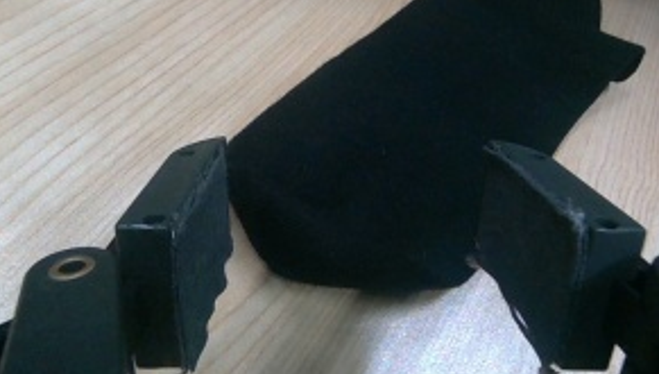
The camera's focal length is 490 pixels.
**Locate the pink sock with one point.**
I don't see a pink sock.

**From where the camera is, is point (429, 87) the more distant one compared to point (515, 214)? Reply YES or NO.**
YES

